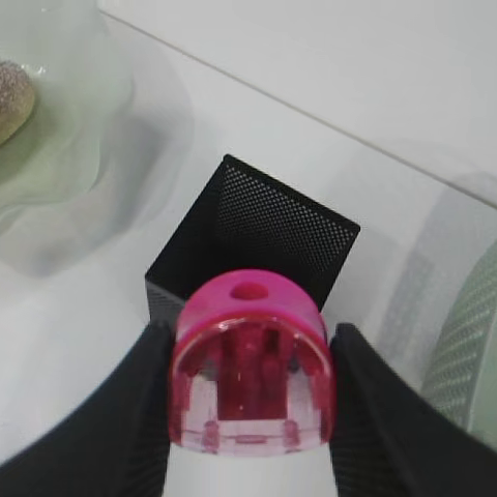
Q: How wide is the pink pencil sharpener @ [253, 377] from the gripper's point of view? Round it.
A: 0.03 m.
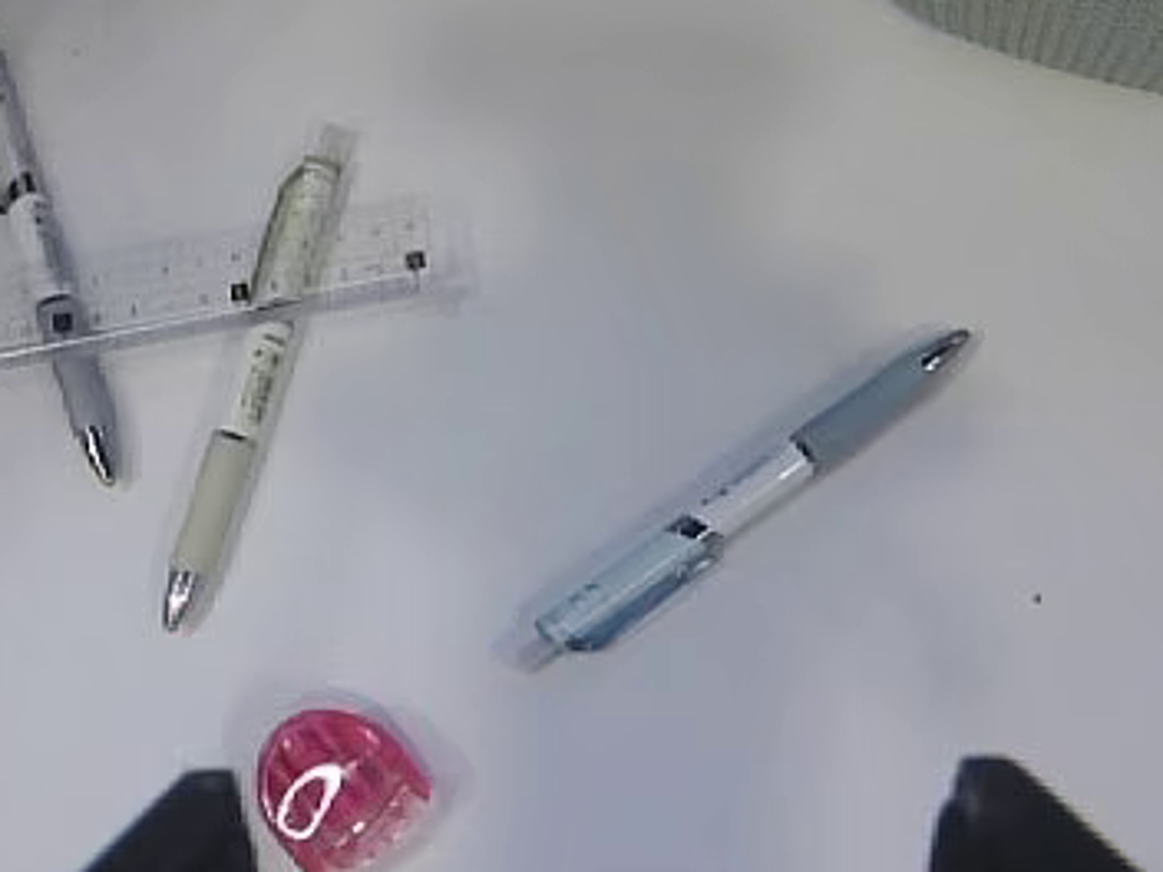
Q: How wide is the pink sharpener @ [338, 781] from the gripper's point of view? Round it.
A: 0.04 m.
